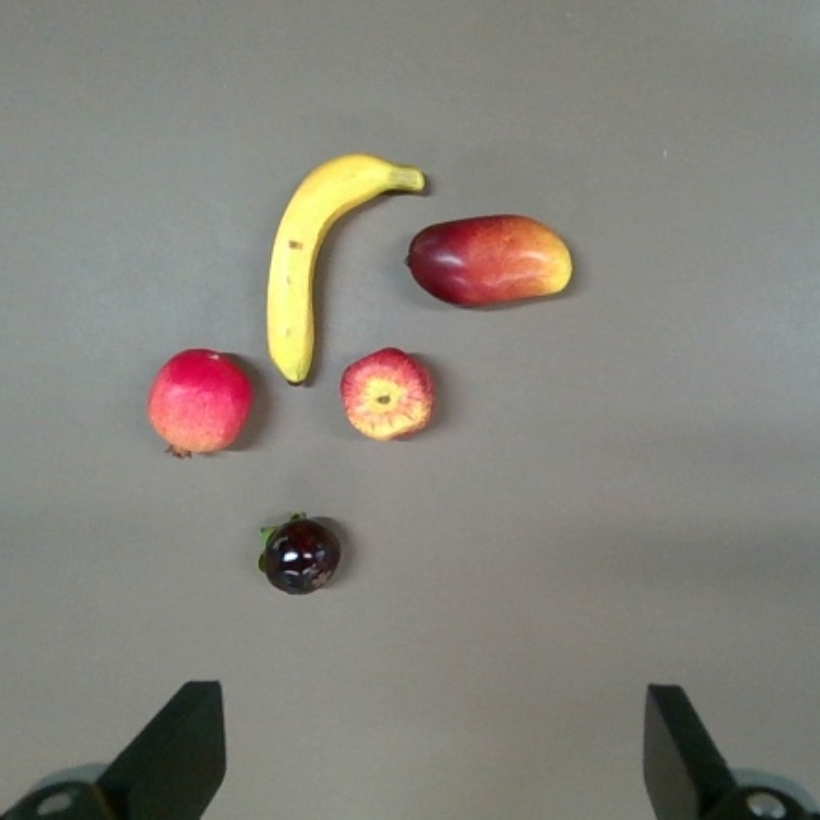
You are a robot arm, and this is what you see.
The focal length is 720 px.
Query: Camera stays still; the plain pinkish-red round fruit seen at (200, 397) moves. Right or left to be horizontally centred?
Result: right
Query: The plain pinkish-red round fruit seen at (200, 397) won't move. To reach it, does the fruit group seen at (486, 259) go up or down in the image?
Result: down
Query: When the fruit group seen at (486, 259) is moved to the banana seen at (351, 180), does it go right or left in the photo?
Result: left
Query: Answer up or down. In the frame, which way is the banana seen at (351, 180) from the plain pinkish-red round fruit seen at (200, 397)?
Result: up
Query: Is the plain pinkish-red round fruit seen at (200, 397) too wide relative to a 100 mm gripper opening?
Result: No
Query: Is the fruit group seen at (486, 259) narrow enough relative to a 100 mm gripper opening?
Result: Yes
